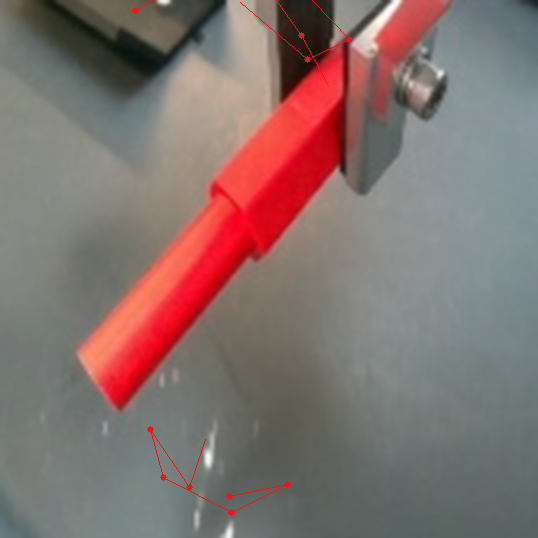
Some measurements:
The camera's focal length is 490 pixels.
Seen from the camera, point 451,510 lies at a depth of 187 mm.
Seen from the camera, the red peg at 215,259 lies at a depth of 133 mm.
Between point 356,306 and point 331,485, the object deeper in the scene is point 356,306.
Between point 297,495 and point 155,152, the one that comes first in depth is point 297,495.
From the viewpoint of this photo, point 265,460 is 198 mm away.
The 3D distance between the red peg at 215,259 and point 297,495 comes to 93 mm.
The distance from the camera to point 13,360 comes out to 220 mm.
